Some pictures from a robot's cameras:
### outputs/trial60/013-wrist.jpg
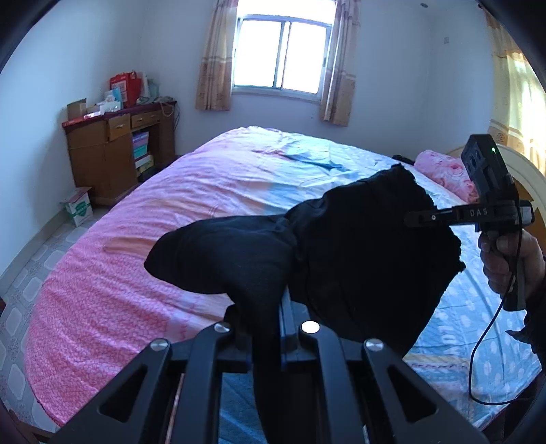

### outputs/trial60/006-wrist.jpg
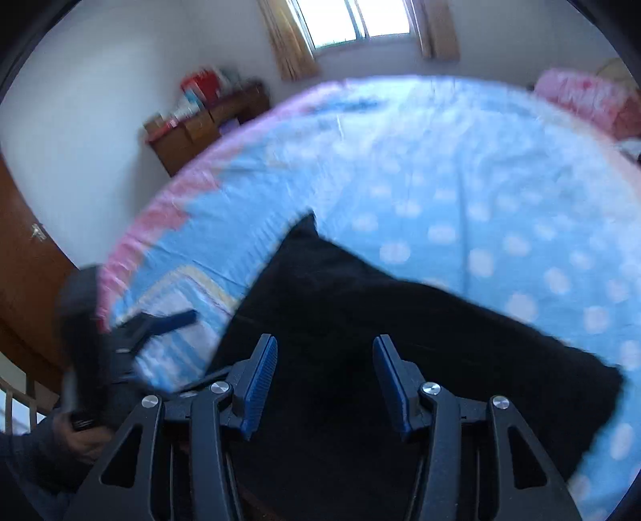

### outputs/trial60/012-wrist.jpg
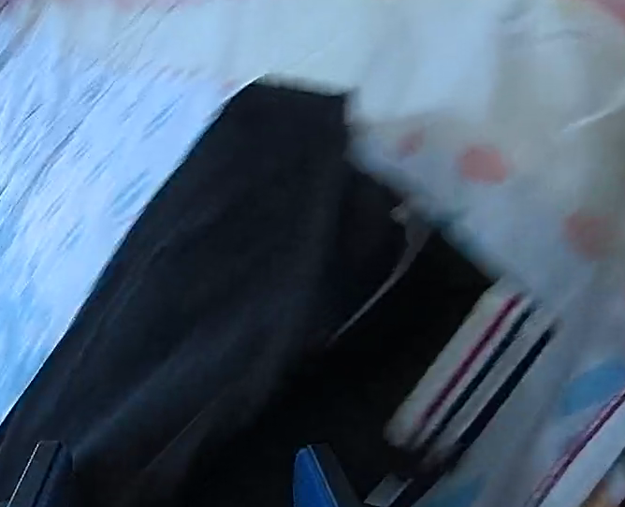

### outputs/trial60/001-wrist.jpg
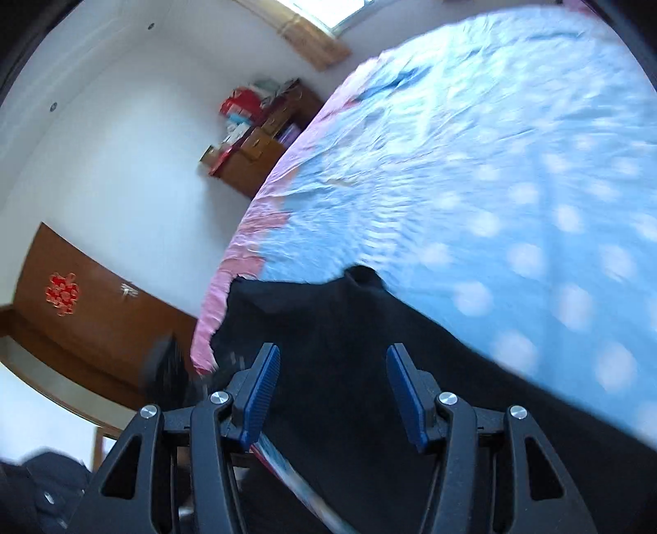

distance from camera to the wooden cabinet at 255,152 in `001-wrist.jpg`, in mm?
1708 millimetres
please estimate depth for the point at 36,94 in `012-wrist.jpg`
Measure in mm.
587 millimetres
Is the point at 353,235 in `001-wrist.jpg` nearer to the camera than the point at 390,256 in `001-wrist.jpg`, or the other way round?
the point at 390,256 in `001-wrist.jpg`
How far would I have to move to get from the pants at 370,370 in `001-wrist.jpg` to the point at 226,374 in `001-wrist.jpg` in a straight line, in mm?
191 millimetres
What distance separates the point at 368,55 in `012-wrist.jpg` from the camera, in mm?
209 millimetres
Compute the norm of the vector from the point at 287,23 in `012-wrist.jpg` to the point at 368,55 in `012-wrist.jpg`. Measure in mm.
82 millimetres
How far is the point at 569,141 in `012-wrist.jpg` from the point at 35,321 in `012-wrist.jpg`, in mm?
283 millimetres
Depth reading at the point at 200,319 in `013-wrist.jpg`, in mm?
212 millimetres
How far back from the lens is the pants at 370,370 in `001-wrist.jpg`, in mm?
217 millimetres
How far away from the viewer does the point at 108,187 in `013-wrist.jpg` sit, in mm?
1249 millimetres
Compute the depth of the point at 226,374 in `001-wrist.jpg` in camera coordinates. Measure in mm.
292 millimetres
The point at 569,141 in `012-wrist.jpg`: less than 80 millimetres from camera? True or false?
false
